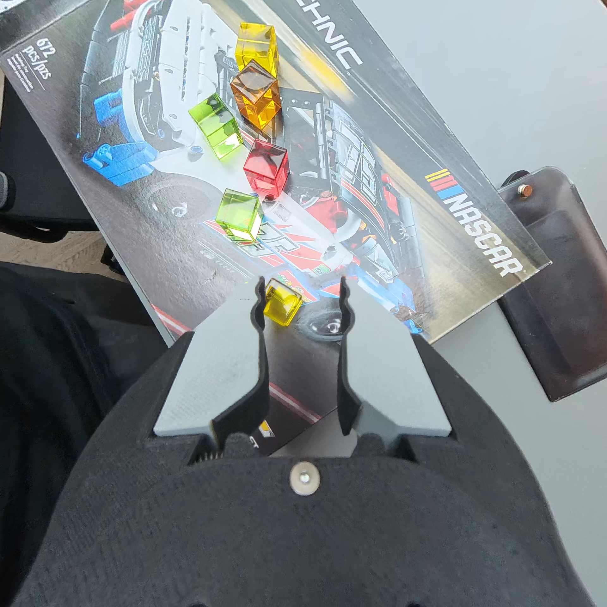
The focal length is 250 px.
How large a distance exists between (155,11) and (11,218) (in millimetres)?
628

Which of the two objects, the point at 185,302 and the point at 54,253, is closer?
the point at 185,302

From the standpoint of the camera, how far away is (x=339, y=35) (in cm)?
19.9

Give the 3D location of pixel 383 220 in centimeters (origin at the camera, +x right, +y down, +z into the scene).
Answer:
(6.0, -6.3, 19.3)

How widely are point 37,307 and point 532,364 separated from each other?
50.5cm

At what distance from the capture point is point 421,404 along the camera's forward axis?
0.225 ft

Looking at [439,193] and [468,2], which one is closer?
[439,193]

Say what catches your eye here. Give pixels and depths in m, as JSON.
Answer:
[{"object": "printed box", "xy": [170, 236], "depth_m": 0.196}]

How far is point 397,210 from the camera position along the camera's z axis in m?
0.19

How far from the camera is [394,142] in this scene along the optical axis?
19.5 cm

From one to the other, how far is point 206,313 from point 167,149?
5.28 inches

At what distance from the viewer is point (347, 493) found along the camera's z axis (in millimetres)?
48

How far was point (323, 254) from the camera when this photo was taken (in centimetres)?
19.4

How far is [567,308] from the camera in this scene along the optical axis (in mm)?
247

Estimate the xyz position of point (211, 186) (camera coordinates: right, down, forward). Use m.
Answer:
(-0.072, -0.091, 0.199)

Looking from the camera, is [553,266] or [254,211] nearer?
[254,211]

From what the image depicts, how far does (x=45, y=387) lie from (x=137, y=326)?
0.383ft

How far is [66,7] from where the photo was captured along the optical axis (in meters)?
0.21
